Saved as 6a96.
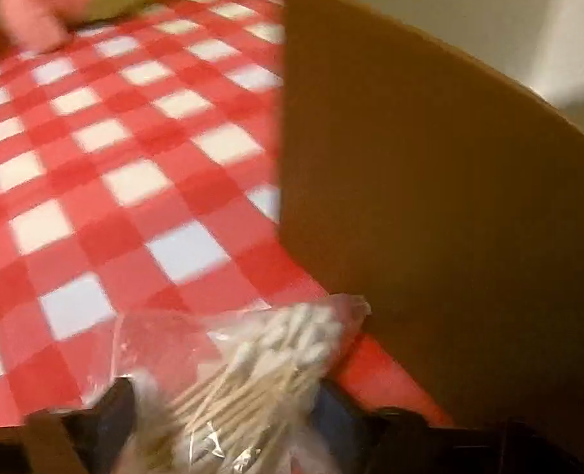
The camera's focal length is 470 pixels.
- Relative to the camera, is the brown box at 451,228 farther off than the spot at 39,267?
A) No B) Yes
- A)
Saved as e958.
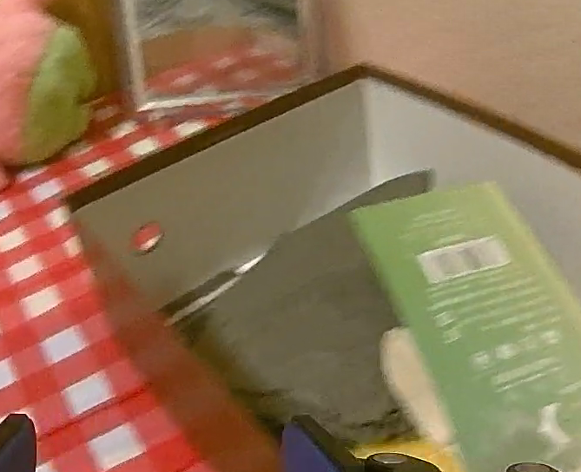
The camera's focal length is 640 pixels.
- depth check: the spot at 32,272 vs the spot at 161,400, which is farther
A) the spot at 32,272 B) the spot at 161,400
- A)
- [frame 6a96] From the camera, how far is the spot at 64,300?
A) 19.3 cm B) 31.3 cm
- A)
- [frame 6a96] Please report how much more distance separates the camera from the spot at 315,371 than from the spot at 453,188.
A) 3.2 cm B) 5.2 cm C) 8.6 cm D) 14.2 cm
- A)
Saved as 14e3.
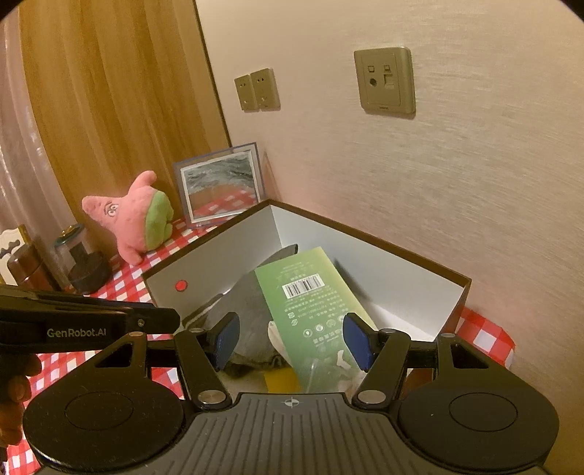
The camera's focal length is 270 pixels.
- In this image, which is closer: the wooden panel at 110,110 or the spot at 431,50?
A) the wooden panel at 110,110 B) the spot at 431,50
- B)
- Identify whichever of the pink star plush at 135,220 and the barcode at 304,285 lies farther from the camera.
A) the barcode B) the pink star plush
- B)
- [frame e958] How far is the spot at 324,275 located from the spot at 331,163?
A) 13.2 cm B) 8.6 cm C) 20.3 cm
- A)
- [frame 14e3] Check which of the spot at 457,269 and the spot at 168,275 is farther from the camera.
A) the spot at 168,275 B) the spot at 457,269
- A)
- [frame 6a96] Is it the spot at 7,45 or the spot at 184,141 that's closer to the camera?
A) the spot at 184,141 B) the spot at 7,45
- A)
